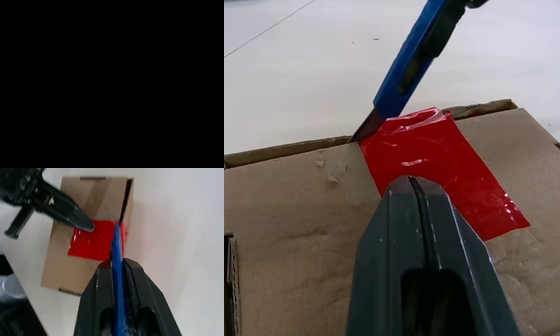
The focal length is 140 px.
Question: Tell me the distance between the box @ (98, 195) and the cutter @ (117, 248). Measure in centimetres.
Answer: 8.8

Question: Tell me the distance between the point at (117, 205) and the point at (19, 284). Measure in centimetres.
Answer: 23.8

Question: Tell me the distance between the point at (85, 291) and the point at (75, 252). Measure in centimetres.
Answer: 9.5

